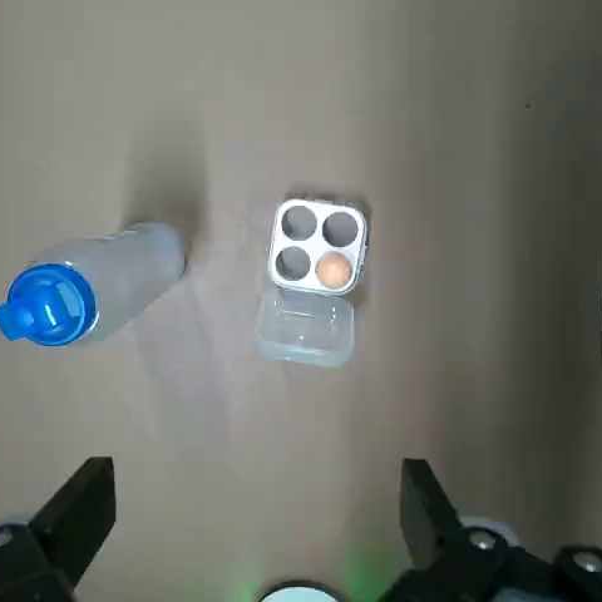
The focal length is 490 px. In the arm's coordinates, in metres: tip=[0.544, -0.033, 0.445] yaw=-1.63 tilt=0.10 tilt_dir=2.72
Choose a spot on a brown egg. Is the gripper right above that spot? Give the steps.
Brown egg: at (332, 270)
Going straight down, the gripper lands at: (298, 271)
Gap right in the picture: about 0.039 m
Gap up in the picture: about 0.005 m
Picture right, in the arm's axes = (cos(yaw), sin(yaw)) = (cos(-1.63), sin(-1.63)) = (-0.059, -0.998)
Picture up, in the arm's axes = (-sin(yaw), cos(yaw)) = (0.998, -0.059)
Move = gap right * picture right + gap up * picture up = 0.039 * (-0.059, -0.998) + 0.005 * (0.998, -0.059) = (0.003, -0.039) m
New position = tip + move = (0.544, -0.033) + (0.003, -0.039) = (0.547, -0.072) m
Distance to move = sqrt(0.003^2 + (-0.039)^2) = 0.039 m
Lined up (within 0.02 m)? 0.039 >= 0.02, so no
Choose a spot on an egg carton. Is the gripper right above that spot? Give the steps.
Egg carton: at (311, 228)
Going straight down, the gripper lands at: (298, 271)
Gap right in the picture: about 0.015 m
Gap up in the picture: about 0.050 m
Picture right, in the arm's axes = (cos(yaw), sin(yaw)) = (cos(-1.63), sin(-1.63)) = (-0.059, -0.998)
Picture up, in the arm's axes = (-sin(yaw), cos(yaw)) = (0.998, -0.059)
Move = gap right * picture right + gap up * picture up = 0.015 * (-0.059, -0.998) + 0.050 * (0.998, -0.059) = (0.049, -0.018) m
New position = tip + move = (0.544, -0.033) + (0.049, -0.018) = (0.593, -0.051) m
Distance to move = sqrt(0.049^2 + (-0.018)^2) = 0.052 m
Lined up (within 0.02 m)? 0.052 >= 0.02, so no
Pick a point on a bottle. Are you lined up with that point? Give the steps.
Bottle: at (85, 287)
Going straight down, the gripper lands at: (298, 271)
Gap right in the picture: about -0.156 m
Gap up in the picture: about 0.020 m, ignoring height (the point only appears below the landing spot because of the viewpoint)
Picture right, in the arm's axes = (cos(yaw), sin(yaw)) = (cos(-1.63), sin(-1.63)) = (-0.059, -0.998)
Picture up, in the arm's axes = (-sin(yaw), cos(yaw)) = (0.998, -0.059)
Move = gap right * picture right + gap up * picture up = -0.156 * (-0.059, -0.998) + 0.020 * (0.998, -0.059) = (0.029, 0.155) m
New position = tip + move = (0.544, -0.033) + (0.029, 0.155) = (0.573, 0.122) m
Distance to move = sqrt(0.029^2 + 0.155^2) = 0.158 m
Lined up (within 0.02 m)? 0.158 >= 0.02, so no
